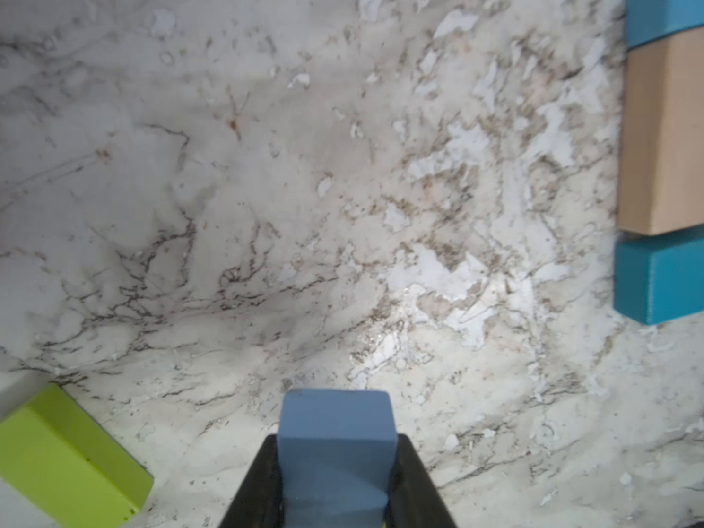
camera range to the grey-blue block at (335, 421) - 75 mm
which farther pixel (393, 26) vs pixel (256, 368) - pixel (256, 368)
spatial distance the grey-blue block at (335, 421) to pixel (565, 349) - 125 mm
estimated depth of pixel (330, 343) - 135 mm
